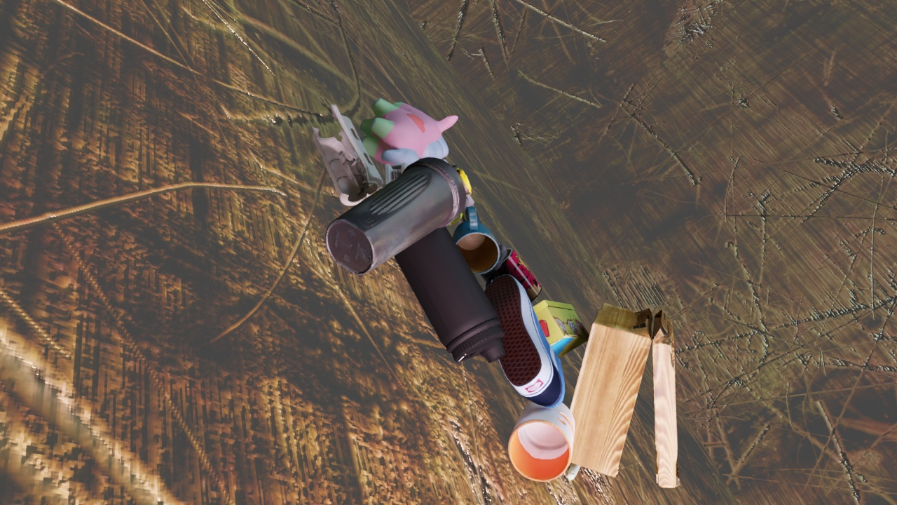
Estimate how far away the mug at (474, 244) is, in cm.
118.2
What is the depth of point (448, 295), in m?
0.848
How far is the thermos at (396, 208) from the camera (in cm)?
80.8
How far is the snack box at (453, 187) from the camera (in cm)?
129.3
